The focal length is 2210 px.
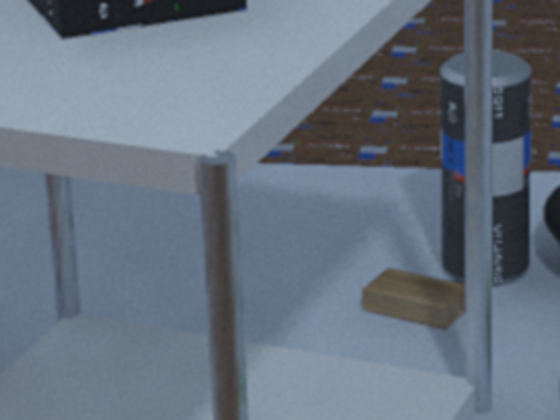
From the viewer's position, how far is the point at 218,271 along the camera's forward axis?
837 millimetres

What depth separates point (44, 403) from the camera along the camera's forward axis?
1.180 metres

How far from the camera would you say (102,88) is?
0.891 metres

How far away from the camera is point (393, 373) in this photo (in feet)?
3.909

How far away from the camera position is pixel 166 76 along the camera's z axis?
90.1 centimetres

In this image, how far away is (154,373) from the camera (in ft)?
3.949

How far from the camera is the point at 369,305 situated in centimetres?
128.9

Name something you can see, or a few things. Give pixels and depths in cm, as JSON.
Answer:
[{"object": "block", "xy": [415, 297], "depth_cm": 127.2}]

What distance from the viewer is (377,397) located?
3.835 ft
